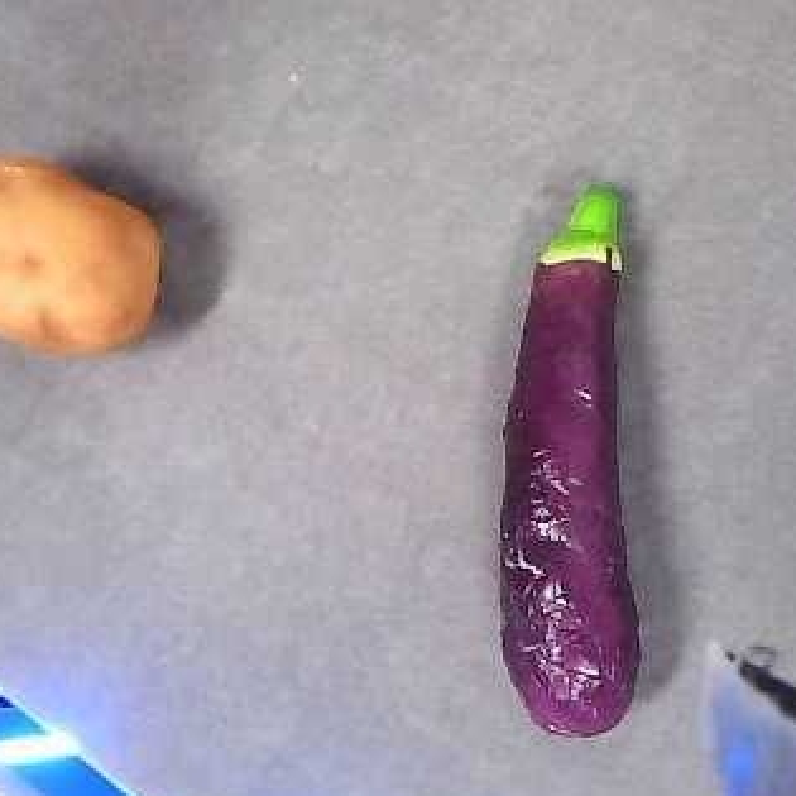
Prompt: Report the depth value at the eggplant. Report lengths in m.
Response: The camera is 0.342 m from the eggplant.

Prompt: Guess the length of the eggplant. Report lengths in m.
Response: Roughly 0.154 m.

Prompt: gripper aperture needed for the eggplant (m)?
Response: Roughly 0.034 m.

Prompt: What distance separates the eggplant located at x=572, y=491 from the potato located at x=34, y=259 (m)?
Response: My estimate is 0.186 m.

